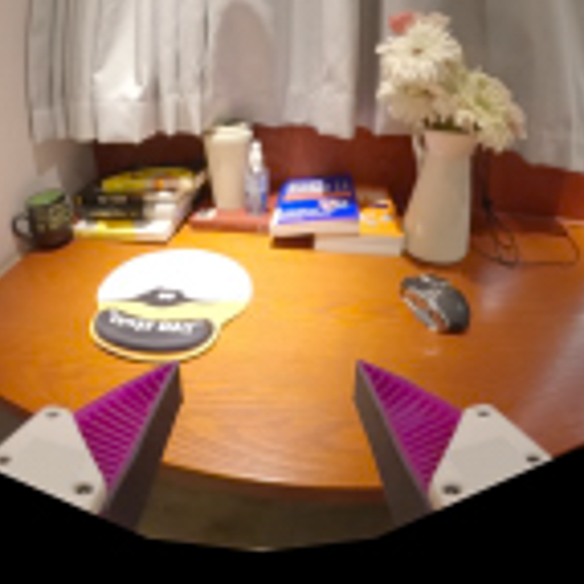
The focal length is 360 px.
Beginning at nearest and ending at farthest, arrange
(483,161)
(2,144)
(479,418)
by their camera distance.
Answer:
(479,418), (2,144), (483,161)

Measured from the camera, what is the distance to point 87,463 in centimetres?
7.7

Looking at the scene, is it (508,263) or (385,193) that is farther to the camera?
(385,193)

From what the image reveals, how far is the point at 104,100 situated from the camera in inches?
18.08

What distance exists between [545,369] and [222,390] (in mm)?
401

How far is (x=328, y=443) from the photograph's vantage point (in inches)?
12.59

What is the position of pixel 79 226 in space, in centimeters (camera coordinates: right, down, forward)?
(-42.6, -11.7, 62.0)

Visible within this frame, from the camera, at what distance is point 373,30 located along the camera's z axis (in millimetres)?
481

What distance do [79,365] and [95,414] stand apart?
0.33m

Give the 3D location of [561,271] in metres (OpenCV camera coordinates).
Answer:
(0.524, -0.009, 0.541)

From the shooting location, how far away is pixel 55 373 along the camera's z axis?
0.36 m

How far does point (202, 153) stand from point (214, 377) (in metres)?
0.54

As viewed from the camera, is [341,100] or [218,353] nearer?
[218,353]

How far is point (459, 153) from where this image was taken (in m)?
0.47

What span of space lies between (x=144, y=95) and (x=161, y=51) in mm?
81

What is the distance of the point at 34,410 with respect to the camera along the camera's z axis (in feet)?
1.00

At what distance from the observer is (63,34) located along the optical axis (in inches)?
16.98

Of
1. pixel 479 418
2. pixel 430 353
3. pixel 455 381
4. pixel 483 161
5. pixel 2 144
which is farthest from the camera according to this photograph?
pixel 483 161

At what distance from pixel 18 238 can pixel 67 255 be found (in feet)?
0.39

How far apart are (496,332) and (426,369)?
0.435ft

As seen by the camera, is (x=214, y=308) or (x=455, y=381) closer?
(x=455, y=381)

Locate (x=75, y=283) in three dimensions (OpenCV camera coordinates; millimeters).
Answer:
(-345, 0, 502)

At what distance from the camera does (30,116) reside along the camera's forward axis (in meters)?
0.49
